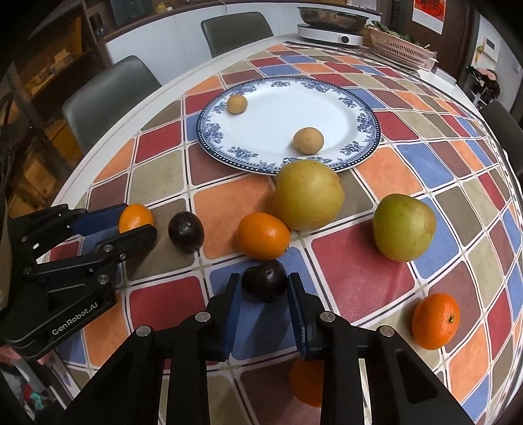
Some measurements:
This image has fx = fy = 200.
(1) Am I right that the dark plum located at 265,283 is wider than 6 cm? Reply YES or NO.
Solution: NO
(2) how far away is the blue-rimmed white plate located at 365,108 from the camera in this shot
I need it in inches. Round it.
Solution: 8 in
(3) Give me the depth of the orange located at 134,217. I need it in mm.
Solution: 138 mm
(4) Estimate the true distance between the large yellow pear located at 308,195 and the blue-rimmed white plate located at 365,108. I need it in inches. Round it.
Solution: 8 in
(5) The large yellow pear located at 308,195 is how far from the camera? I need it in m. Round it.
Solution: 0.12 m
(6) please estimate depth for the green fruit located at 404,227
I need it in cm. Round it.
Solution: 10 cm
